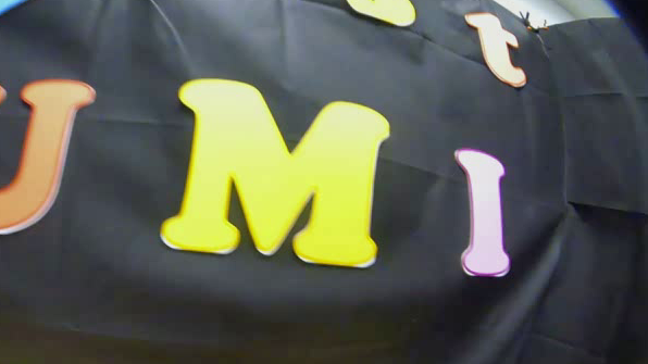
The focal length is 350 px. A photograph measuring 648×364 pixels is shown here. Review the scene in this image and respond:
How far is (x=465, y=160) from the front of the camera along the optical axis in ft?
2.224

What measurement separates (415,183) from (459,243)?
0.166 meters

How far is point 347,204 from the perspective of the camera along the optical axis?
1.847 ft

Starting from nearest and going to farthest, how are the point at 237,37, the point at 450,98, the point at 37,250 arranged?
the point at 37,250 < the point at 237,37 < the point at 450,98

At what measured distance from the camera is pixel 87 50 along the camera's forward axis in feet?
1.446

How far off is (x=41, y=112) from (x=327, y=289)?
559 mm

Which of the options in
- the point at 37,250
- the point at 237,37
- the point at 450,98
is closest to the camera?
the point at 37,250

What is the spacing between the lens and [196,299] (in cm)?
45.3

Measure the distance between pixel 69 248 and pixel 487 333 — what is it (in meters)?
0.875

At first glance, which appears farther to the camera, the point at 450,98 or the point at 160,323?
the point at 450,98

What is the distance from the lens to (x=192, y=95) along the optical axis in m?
0.494

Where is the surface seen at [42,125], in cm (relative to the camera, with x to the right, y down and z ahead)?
(-40.3, -12.4, 39.6)

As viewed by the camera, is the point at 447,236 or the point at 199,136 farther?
the point at 447,236

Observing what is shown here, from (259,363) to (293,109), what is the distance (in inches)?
18.83

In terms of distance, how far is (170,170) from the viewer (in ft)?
1.524

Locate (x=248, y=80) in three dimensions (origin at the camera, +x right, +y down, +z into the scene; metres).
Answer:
(-0.108, -0.187, 0.534)

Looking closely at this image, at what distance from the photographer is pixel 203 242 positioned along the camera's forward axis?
1.530ft

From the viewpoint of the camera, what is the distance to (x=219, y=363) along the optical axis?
46.9 centimetres

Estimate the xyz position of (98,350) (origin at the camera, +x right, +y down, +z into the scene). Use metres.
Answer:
(-0.336, 0.293, 0.391)

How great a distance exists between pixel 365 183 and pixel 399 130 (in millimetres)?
138

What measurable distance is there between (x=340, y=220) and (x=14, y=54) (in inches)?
25.36

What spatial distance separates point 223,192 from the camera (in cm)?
48.8

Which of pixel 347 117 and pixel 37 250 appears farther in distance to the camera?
pixel 347 117
